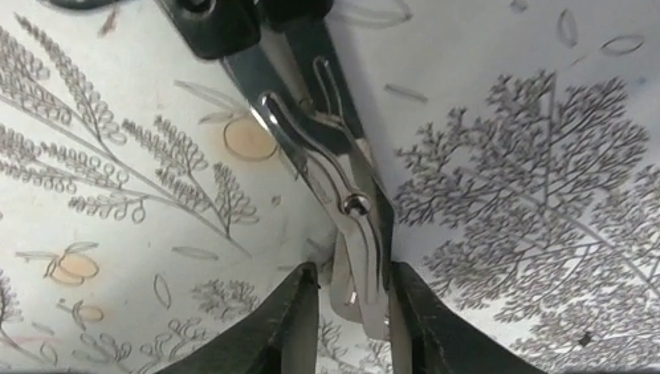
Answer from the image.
The estimated depth of the point at (577,125) from the camera is 120 mm.
The depth of the point at (540,244) is 146 mm.
Of the point at (223,338) and the point at (541,238), the one in front from the camera's view is the point at (223,338).
The depth at the point at (302,288) is 121 mm.
